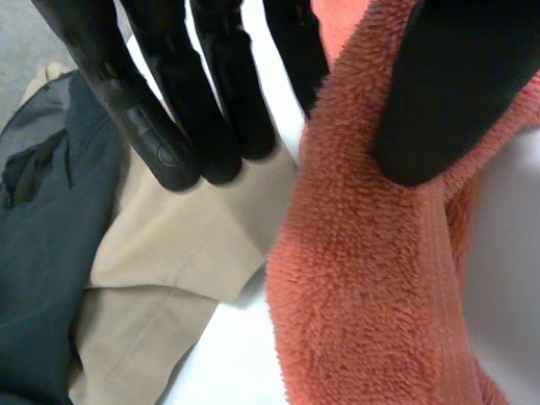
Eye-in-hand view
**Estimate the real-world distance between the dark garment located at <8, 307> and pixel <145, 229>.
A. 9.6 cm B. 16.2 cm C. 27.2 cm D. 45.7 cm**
A

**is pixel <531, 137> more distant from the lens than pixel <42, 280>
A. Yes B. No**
B

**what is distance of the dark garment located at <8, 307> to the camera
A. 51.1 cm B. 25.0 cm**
B

